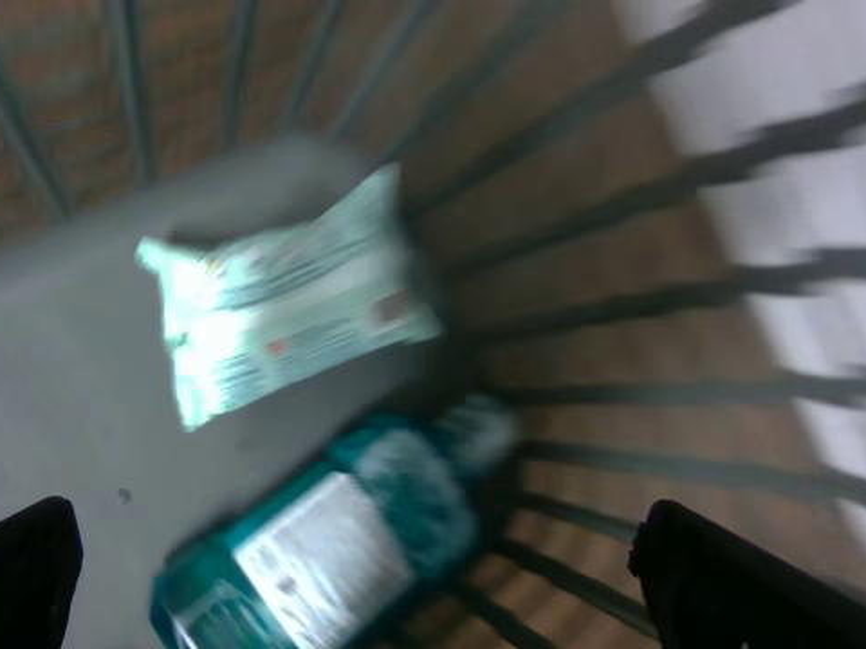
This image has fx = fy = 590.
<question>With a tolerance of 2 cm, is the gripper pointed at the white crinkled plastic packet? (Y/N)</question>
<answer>N</answer>
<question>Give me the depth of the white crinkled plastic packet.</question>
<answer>~26.3 cm</answer>
